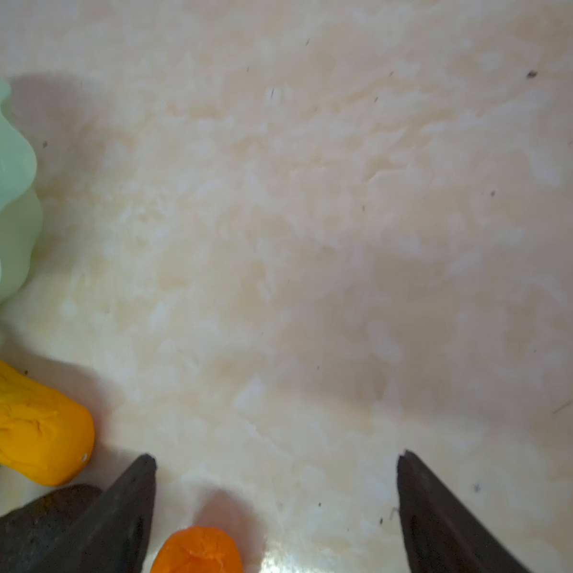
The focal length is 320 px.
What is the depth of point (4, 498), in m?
0.222
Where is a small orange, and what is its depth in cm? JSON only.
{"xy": [200, 549], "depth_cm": 16.3}
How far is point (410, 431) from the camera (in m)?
0.177
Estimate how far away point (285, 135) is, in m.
0.237
